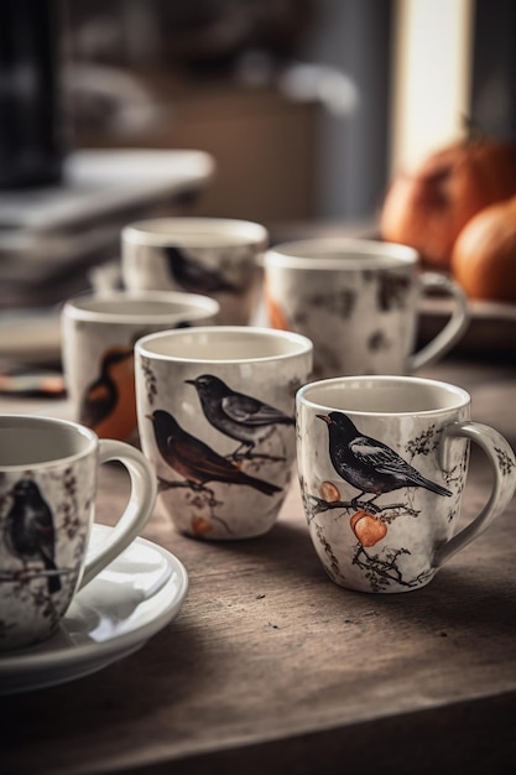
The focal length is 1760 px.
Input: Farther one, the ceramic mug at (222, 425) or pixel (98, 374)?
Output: The more distant is pixel (98, 374).
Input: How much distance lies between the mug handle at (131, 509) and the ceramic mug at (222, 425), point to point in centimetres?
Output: ~9.6 centimeters
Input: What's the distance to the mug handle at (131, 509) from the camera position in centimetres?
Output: Approximately 77.2 centimeters.
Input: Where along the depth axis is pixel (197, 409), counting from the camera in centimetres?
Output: The depth is 85.0 centimeters.
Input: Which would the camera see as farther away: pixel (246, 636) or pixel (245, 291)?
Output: Pixel (245, 291) sits farther back.
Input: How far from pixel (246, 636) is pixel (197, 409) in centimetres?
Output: Around 13.0 centimeters.
